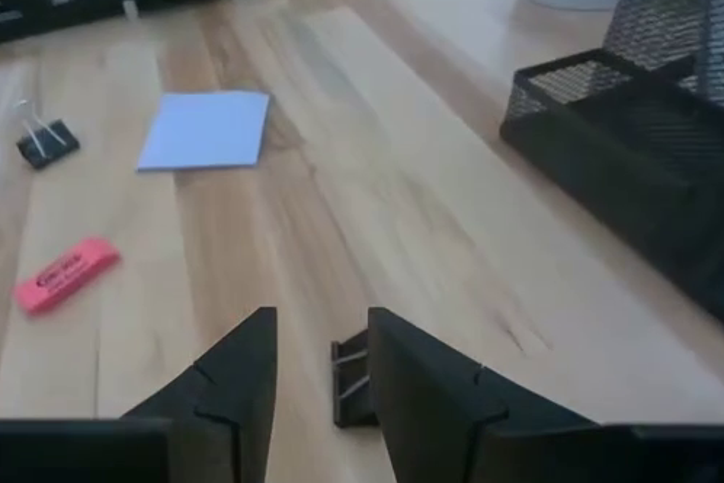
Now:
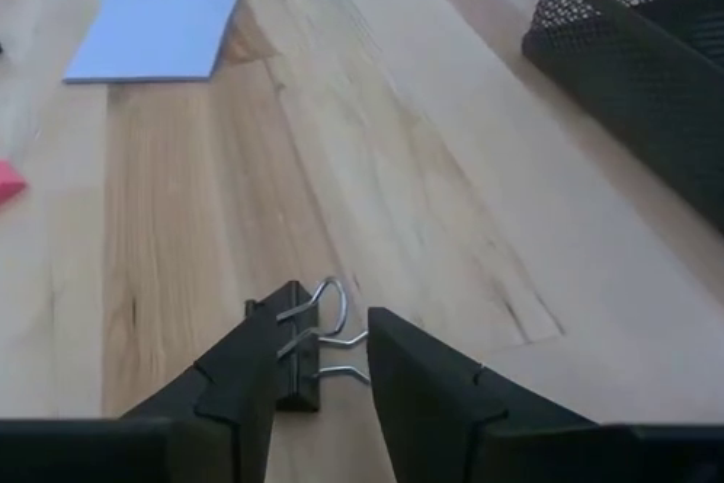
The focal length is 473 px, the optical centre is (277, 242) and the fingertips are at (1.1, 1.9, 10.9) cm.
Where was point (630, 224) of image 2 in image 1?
[593, 266]
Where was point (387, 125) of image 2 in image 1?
[402, 198]
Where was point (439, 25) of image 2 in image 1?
[434, 116]
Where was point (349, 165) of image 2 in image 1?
[377, 231]
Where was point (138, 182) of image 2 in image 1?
[212, 250]
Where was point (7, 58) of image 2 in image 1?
[85, 154]
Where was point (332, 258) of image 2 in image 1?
[373, 304]
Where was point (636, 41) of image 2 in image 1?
[579, 131]
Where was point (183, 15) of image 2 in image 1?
[226, 113]
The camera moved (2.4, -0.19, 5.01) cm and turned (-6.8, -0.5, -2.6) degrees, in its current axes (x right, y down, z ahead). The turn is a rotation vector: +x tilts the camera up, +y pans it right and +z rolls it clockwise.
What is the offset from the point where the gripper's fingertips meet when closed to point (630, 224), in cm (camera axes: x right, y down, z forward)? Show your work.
Match in image 1: (593, 266)
Lens distortion: small
Without the rotation = (593, 266) rotated by (6.8, 0.5, 2.6) degrees = (599, 224)
Disparity in x = 599 − 630 = -31 px
Pixels from centre = 599 − 277 = 322 px
Depth = (focal length × move right − pixels from centre × move ahead) / disparity = (473 × 2.4 − 322 × 5.01) / (-31) = (1135.2 − 1613.22) / (-31) = -478.02 / (-31) = 15.4 cm
Right of the camera ≈ 11.7 cm
Down from the camera ≈ -0.6 cm
From the fingertips = (right, down, depth) − fingertips = (11.7, -0.6, 15.4) − (1.1, 1.9, 10.9) = (10.6, -2.5, 4.5) cm
Would closing now pinch that exact spot? no
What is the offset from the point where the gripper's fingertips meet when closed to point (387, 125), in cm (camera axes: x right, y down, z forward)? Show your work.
Match in image 1: (402, 198)
Lens distortion: small
Without the rotation = (402, 198) rotated by (6.8, 0.5, 2.6) degrees = (412, 146)
Disparity in x = 412 − 387 = 25 px
Pixels from centre = 412 − 277 = 135 px
Depth = (focal length × move right − pixels from centre × move ahead) / disparity = (473 × 2.4 − 135 × 5.01) / 25 = (1135.2 − 676.35) / 25 = 458.85 / 25 = 18.4 cm
Right of the camera = (x − centre x) × depth / focal length = (387 − 277) × 18.4 / 473 = 4.3 cm
Down from the camera = (y − centre y) × depth / focal length = (125 − 242) × 18.4 / 473 = -4.6 cm
From the fingertips = (right, down, depth) − fingertips = (4.3, -4.6, 18.4) − (1.1, 1.9, 10.9) = (3.2, -6.5, 7.5) cm
Would closing now pinch that exact spot? no
